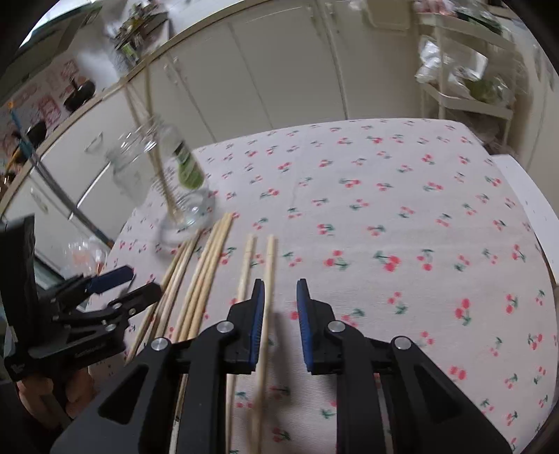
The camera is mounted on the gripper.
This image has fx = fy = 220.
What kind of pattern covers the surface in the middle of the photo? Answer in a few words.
Small pink flowers on white
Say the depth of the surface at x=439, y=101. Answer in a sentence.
The picture puts the surface at x=439, y=101 at a depth of 452 mm.
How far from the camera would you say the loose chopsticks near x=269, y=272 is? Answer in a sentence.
The loose chopsticks near x=269, y=272 sit 159 mm from the camera.
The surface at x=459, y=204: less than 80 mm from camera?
No.
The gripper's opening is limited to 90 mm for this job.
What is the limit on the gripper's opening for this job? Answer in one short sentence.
The gripper's opening is limited to 90 mm.
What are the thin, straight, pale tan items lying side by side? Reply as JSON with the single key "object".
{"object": "wooden sticks"}
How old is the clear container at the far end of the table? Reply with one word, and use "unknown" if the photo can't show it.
unknown
